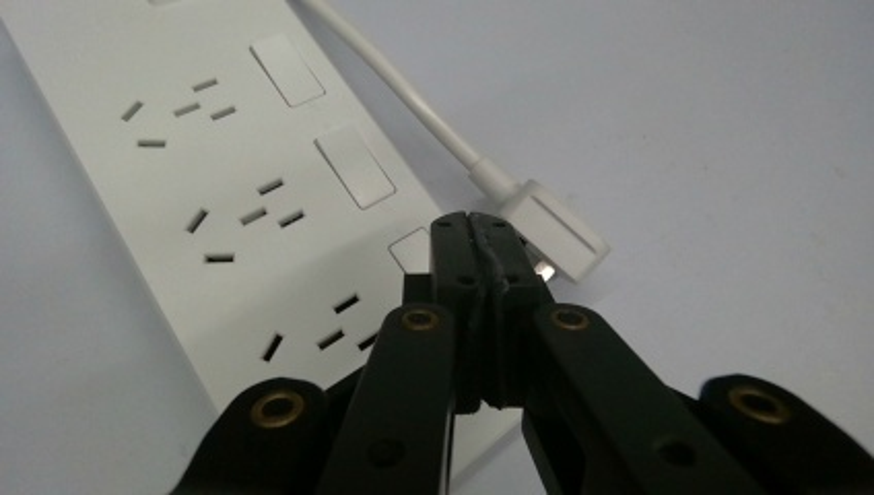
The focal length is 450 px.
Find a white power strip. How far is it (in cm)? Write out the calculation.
Position in the image: (221, 174)
Edges: (115, 222), (349, 92)
Apparent size = √((349 − 115)² + (222 − 92)²) = 268 px
Real size ≈ 8.3 cm
Distance from the camera = focal length × real size ÷ apparent size = 450 × 8.3 ÷ 268 = 13.9 cm
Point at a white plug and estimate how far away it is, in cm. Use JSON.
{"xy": [557, 229], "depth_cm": 14.1}
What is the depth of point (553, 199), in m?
0.141
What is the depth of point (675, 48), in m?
0.234
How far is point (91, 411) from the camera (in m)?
0.129
